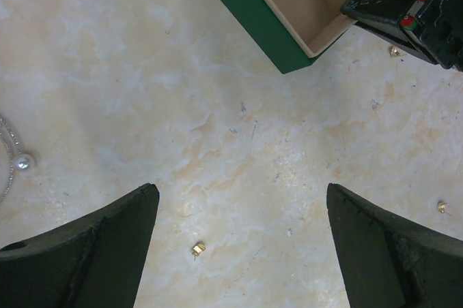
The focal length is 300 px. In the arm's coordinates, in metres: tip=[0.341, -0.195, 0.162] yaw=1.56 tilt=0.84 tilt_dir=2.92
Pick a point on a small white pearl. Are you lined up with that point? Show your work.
Small white pearl: at (24, 161)
Going straight down, the gripper lands at: (207, 164)
Error right in the picture ≈ -0.156 m
Error up in the picture ≈ 0.006 m
Picture right, in the arm's axes = (cos(yaw), sin(yaw)) = (cos(1.56), sin(1.56)) = (0.011, 1.000)
Picture up, in the arm's axes = (-sin(yaw), cos(yaw)) = (-1.000, 0.011)
Move = error right × picture right + error up × picture up = -0.156 × (0.011, 1.000) + 0.006 × (-1.000, 0.011) = (-0.008, -0.156) m
Target = tip + move = (0.341, -0.195) + (-0.008, -0.156) = (0.333, -0.351) m
Distance to move = √((-0.008)² + (-0.156)²) = 0.156 m
Lined up (within 0.02 m)? 0.156 ≥ 0.02, so no
